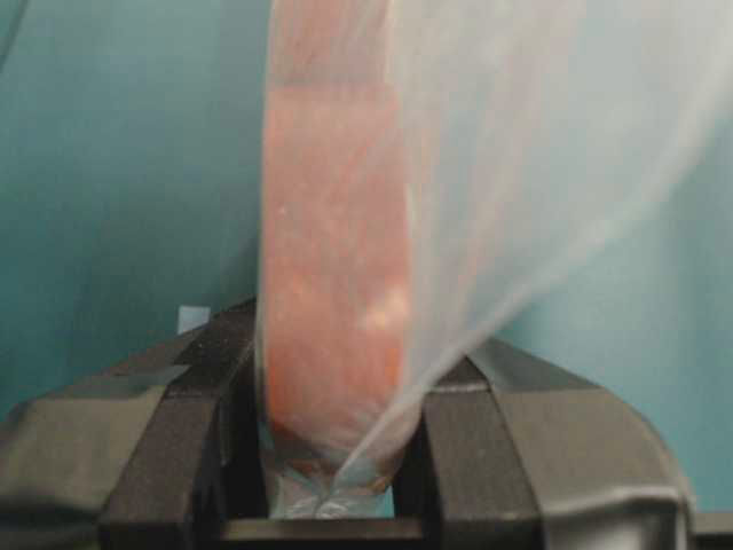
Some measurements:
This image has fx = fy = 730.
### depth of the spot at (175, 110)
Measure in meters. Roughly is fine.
0.16m

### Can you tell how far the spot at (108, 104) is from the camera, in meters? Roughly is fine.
0.16m

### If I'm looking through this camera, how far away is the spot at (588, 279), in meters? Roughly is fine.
0.17m

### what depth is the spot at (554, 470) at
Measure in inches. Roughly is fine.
3in

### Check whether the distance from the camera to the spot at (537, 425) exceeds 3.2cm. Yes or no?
Yes

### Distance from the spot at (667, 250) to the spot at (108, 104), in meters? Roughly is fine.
0.13m

